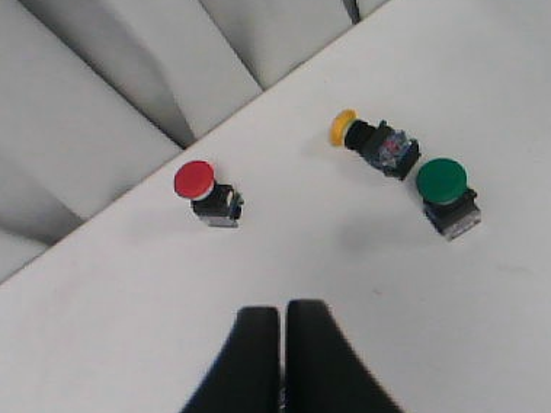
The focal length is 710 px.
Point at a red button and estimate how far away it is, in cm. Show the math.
Position in the image: (195, 176)
Edge pixels: (175, 179), (214, 179)
Size in the image = 214 - 175 = 39 px
True size ≈ 3.6 cm
Distance = focal length × true size / size in the image = 710 × 3.6 / 39 = 65.5 cm
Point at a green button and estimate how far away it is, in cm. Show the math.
Position in the image: (441, 178)
Edge pixels: (416, 181), (467, 181)
Size in the image = 467 - 416 = 51 px
True size ≈ 3.8 cm
Distance = focal length × true size / size in the image = 710 × 3.8 / 51 = 52.9 cm
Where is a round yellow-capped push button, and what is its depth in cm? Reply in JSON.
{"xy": [340, 122], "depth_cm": 65.3}
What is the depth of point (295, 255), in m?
0.644
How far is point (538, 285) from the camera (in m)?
0.553
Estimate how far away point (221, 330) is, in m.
0.634
